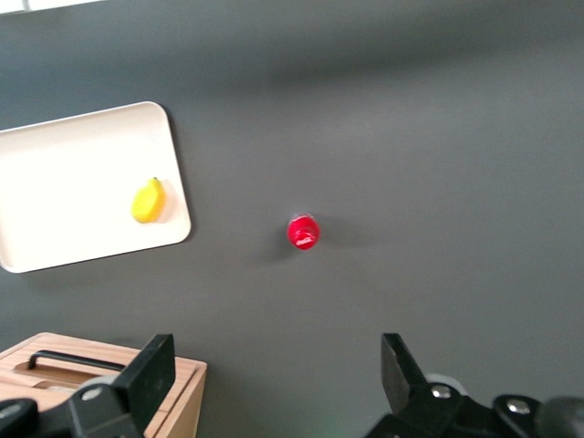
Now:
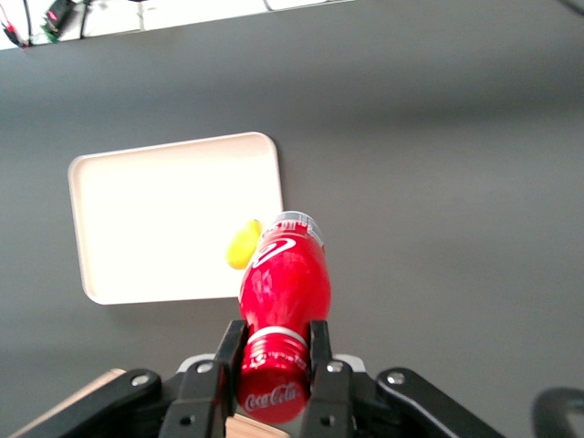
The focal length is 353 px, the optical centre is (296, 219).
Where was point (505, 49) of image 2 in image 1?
[345, 21]
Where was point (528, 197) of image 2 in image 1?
[375, 139]
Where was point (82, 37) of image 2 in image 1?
out of view
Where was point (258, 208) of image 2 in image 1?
[156, 168]
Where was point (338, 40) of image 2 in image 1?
[209, 18]
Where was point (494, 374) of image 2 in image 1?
[364, 285]
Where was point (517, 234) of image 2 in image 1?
[370, 169]
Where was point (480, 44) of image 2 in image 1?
[325, 17]
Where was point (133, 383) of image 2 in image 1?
on the gripper
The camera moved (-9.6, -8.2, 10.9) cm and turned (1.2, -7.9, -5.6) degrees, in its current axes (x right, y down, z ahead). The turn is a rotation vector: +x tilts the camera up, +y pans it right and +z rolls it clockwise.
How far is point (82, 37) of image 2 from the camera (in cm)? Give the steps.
Same point in image 1: out of view, so can't triangulate
Depth by eye ≈ 60.0 cm
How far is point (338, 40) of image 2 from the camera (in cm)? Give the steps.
Same point in image 1: (209, 18)
Lens distortion: small
Corrected for the turn = (209, 18) rotated by (-1.2, 7.9, 5.6) degrees = (279, 27)
Disparity in x = 279 − 338 = -59 px
Pixels from centre = 279 − 296 = -17 px
Depth = (focal length × move right − pixels from centre × move ahead) ÷ disparity = (353 × (-9.6) − (-17) × 10.9) ÷ (-59) = (-3388.8 − (-185.3)) ÷ (-59) = -3203.5 ÷ (-59) = 54.3 cm
